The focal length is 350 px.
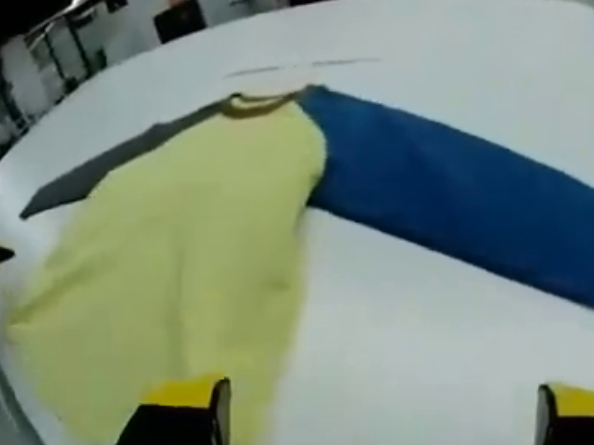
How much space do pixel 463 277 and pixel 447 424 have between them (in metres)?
0.084

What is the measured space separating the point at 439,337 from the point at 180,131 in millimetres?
411

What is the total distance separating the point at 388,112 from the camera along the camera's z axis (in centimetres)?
31.7

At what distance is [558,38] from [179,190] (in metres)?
0.600

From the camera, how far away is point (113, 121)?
0.650 m

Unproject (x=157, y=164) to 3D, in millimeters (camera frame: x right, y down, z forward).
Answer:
(-169, -68, 391)

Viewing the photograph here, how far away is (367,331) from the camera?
173mm

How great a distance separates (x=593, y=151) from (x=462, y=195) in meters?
0.137

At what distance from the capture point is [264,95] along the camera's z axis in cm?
44.1

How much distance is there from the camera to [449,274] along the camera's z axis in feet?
0.593

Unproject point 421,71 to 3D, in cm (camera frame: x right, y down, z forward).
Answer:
(14.6, -19.0, 38.1)

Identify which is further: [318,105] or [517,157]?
[318,105]

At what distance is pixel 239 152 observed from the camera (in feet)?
1.116

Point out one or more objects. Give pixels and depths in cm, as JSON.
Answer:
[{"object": "grey sleeve", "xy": [102, 167], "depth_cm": 47.5}, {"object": "blue sleeve", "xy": [511, 213], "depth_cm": 19.2}]

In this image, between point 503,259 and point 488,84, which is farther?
point 488,84

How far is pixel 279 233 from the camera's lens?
0.237m

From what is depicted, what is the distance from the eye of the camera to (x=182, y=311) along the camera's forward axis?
0.222m

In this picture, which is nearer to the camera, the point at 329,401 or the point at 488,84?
the point at 329,401
